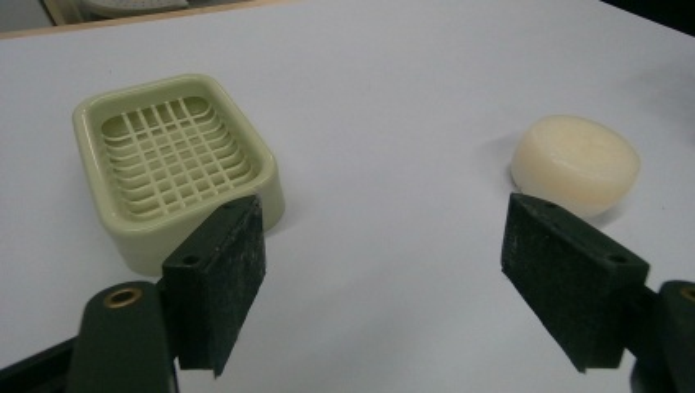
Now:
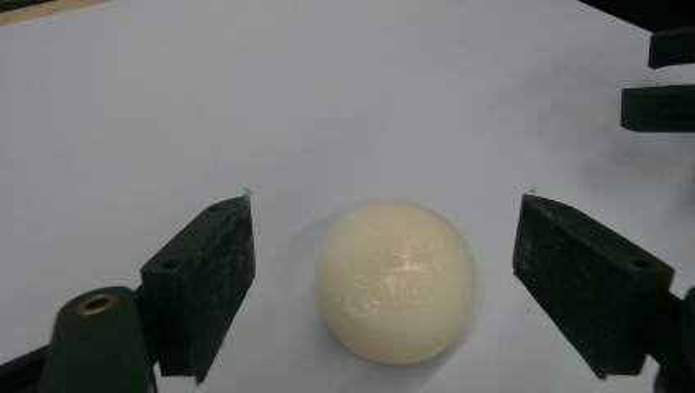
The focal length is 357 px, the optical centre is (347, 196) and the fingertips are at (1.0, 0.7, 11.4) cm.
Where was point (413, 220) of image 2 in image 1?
[586, 123]
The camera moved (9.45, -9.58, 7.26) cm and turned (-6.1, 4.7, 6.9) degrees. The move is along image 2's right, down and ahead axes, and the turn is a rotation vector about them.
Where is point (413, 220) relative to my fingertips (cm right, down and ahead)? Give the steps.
Same point in image 1: (586, 123)
Lens distortion: small
Corrected for the turn = (586, 123) rotated by (6.1, -4.7, -6.9) degrees = (540, 61)
Disparity in y = 61 - 220 = -159 px
Pixels from centre = 61 - 196 = -135 px
Depth = (focal length · move down - pixels from centre · move ahead) / disparity = (357 · (-9.58) - (-135) · 7.26) / (-159) = (-3420.06 - (-980.1)) / (-159) = -2439.96 / (-159) = 15.3 cm
Right of the camera = (x - centre x) · depth / focal length = (413 - 347) · 15.3 / 357 = 2.8 cm
Down from the camera = (y - centre y) · depth / focal length = (220 - 196) · 15.3 / 357 = 1.0 cm
Offset = (right, down, depth) - fingertips = (2.8, 1.0, 15.3) - (1.0, 0.7, 11.4) = (1.8, 0.3, 3.9) cm
Would closing now pinch that exact spot? no
